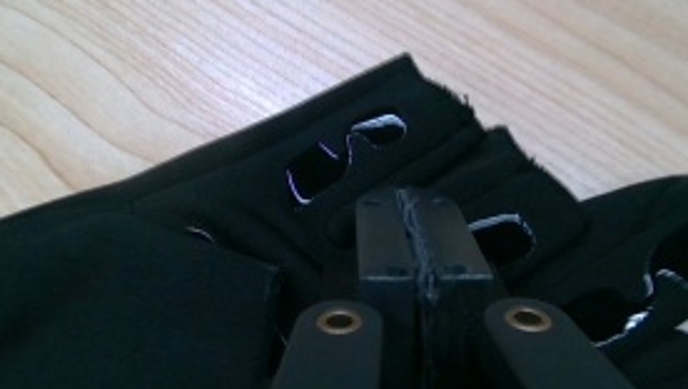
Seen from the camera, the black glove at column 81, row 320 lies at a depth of 0.097 metres.
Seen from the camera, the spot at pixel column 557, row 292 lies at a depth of 0.093 metres.
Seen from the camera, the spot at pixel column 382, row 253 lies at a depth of 0.081 metres.
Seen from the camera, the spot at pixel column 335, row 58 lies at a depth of 0.146 metres.
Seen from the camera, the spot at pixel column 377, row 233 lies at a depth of 0.087 metres.
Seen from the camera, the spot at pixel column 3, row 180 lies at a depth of 0.133 metres.
